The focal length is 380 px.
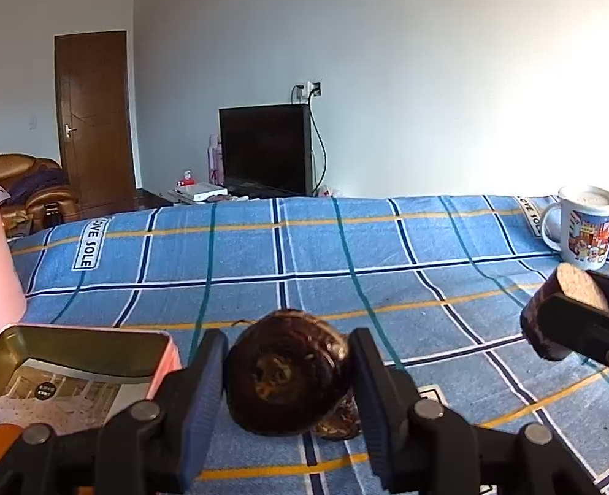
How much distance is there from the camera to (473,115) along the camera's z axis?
122.4 cm

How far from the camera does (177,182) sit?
3392 mm

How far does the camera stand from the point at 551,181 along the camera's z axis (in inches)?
42.35

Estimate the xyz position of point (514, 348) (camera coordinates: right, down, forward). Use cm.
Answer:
(17.8, 8.5, 27.3)

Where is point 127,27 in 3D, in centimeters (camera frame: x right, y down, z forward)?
(-208.0, -263.7, 355.2)

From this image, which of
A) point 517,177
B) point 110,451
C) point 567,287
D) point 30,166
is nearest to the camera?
point 110,451

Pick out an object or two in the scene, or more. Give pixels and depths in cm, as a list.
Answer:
- blue checked cloth (421, 278): 40.4 cm
- dark fruit (286, 386): 10.5 cm

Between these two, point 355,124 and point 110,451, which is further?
point 355,124

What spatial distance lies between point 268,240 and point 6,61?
433.2 centimetres

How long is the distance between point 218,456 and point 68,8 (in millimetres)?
4746

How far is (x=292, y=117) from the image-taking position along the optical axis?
5.484 feet

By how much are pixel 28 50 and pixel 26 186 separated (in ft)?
5.507

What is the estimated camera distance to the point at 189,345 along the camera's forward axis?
0.292 meters

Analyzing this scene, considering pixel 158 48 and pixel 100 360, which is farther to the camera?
pixel 158 48

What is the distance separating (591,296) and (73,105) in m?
4.578

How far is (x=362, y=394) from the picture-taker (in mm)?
95

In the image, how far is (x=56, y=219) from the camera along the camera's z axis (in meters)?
2.642

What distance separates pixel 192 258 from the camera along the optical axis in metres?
0.414
